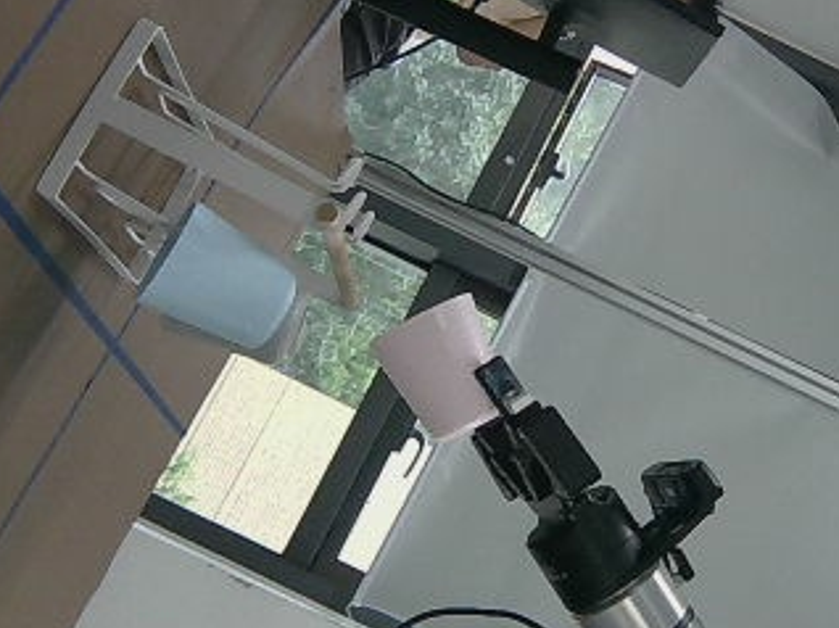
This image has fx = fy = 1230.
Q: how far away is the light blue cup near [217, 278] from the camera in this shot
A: 30.2 in.
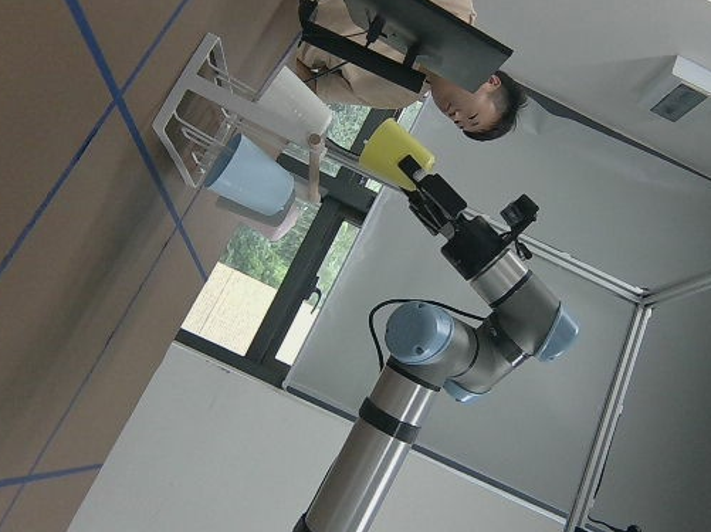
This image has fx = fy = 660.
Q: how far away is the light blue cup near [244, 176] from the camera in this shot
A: 29.3 in.
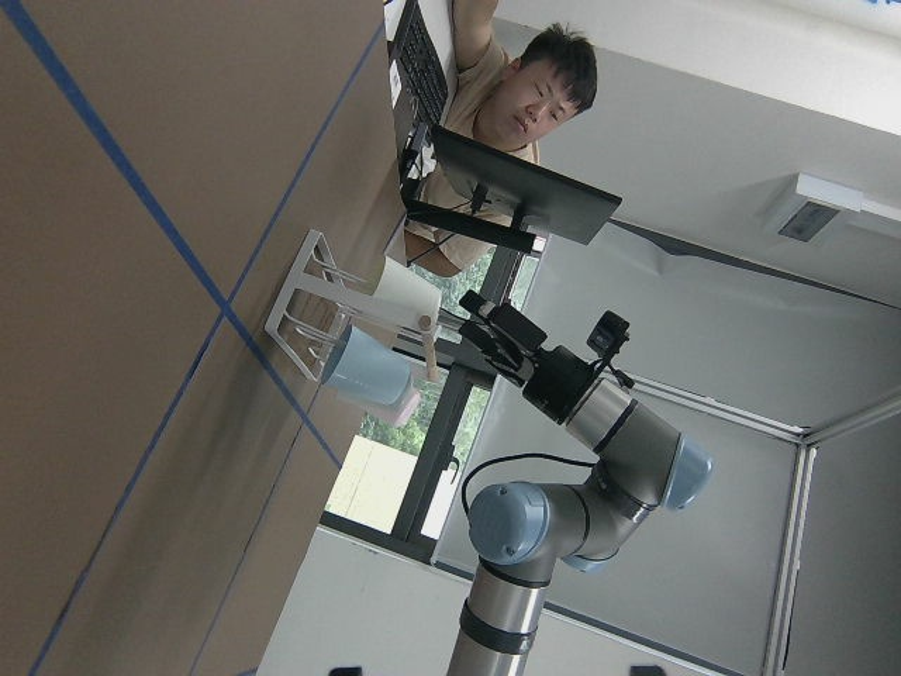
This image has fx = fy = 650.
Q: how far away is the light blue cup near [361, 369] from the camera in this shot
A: 29.1 in.
